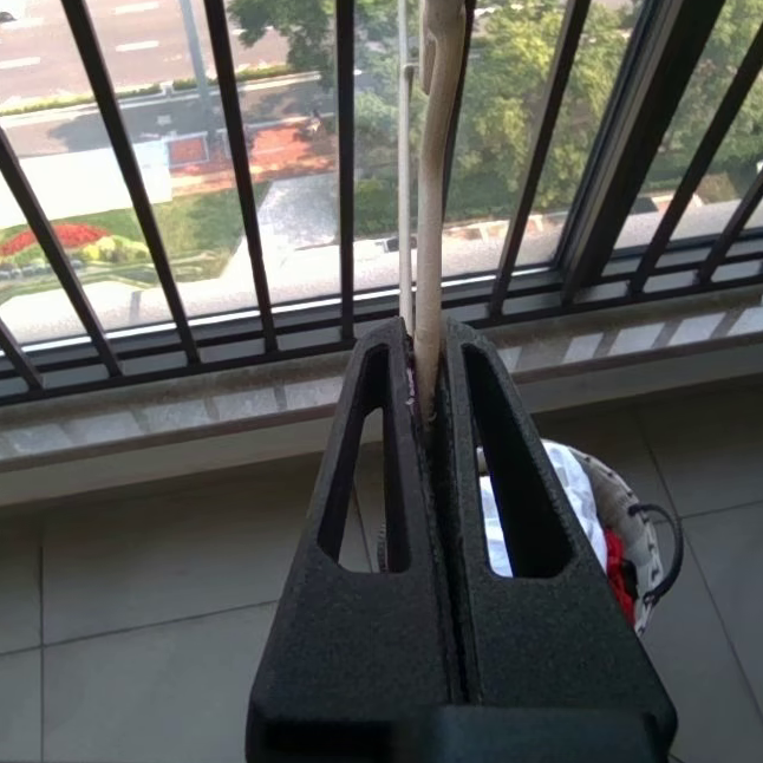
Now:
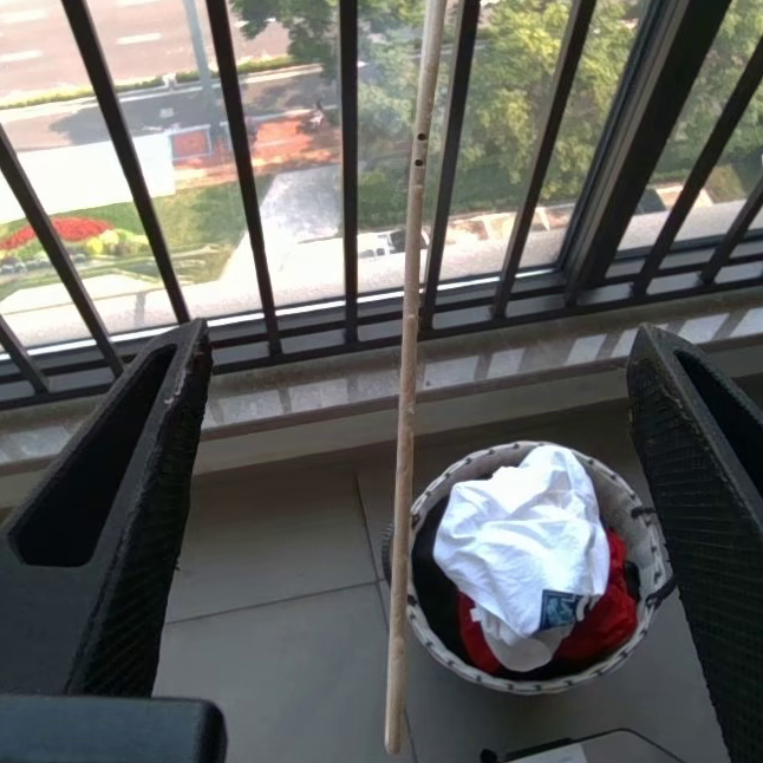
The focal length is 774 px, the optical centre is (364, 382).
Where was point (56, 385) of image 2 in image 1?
[50, 382]
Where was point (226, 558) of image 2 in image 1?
[220, 558]
